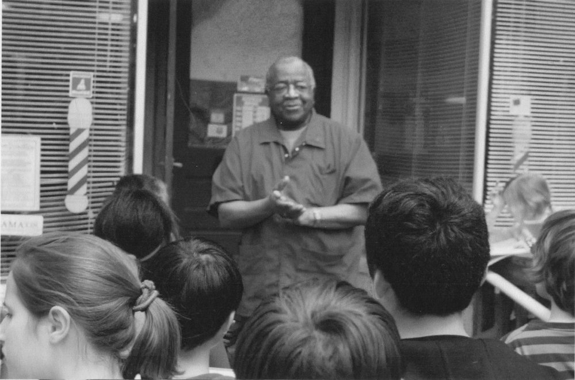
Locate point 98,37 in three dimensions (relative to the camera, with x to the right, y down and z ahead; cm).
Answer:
(-91, -73, 371)

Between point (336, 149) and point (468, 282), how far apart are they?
5.76 feet

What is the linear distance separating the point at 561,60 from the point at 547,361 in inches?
93.6

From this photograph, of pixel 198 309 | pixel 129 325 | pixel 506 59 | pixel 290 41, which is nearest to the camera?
pixel 129 325

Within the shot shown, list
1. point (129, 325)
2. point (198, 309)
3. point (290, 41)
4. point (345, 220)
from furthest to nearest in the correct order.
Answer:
point (290, 41) → point (345, 220) → point (198, 309) → point (129, 325)

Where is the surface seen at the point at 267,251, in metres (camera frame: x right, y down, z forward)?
(-0.09, 0.27, 3.42)

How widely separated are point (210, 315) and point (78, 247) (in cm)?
48

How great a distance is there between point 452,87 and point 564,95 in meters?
0.63

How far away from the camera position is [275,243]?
341cm

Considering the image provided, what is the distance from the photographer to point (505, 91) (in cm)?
410

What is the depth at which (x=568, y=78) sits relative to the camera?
13.4 ft

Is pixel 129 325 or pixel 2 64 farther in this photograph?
pixel 2 64

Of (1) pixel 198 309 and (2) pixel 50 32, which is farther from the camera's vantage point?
(2) pixel 50 32

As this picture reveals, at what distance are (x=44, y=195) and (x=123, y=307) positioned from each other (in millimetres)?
2064

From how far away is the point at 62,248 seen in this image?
5.83ft

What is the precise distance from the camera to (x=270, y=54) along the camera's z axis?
473 cm

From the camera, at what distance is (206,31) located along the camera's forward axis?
4613 mm

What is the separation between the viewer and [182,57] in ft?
15.6

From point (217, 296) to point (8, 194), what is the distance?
1829mm

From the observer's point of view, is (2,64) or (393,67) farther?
(393,67)

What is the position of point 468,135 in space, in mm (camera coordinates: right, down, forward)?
(994, -300, 4246)

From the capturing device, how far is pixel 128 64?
3770 millimetres

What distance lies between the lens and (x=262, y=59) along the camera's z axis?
4.71 metres
